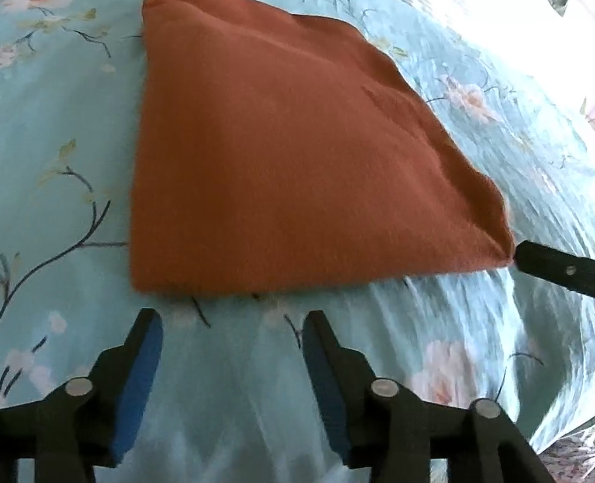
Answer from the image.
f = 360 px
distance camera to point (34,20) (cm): 23.2
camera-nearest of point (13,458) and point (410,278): point (13,458)
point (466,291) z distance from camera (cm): 22.1
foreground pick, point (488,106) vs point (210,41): point (210,41)
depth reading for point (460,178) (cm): 23.8
